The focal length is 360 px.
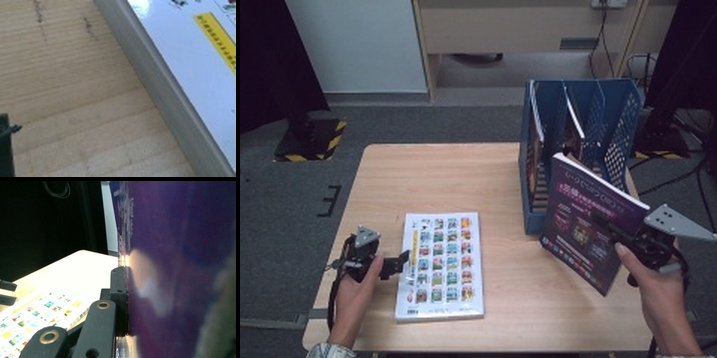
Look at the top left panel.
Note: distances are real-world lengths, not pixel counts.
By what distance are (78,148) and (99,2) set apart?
0.08 meters

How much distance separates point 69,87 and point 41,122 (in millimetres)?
19

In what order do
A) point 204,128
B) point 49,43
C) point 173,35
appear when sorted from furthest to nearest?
point 49,43 → point 173,35 → point 204,128

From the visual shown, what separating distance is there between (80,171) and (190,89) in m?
0.05

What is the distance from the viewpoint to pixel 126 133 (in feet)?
0.46

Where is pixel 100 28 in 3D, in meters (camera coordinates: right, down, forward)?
(-0.008, -0.028, 0.171)

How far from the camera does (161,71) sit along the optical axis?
0.440 feet

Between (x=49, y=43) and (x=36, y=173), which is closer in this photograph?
(x=36, y=173)

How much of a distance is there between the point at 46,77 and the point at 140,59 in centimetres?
4.0

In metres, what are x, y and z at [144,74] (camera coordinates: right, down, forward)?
(0.011, -0.006, 0.148)

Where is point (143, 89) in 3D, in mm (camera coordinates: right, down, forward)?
(11, 1, 153)

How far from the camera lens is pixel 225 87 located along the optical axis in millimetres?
127

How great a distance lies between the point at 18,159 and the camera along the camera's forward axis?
0.13m

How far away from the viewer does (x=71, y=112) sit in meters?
0.14

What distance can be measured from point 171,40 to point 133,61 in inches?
0.96

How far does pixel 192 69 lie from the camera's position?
130 millimetres

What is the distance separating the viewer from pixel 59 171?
0.13 meters

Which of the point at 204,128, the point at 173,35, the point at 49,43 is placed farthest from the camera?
the point at 49,43

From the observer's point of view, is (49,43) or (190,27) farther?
(49,43)

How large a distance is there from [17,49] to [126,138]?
6.5 centimetres

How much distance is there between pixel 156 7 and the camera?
0.478ft

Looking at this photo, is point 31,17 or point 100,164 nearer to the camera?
point 100,164

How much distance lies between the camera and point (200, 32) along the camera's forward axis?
142 mm
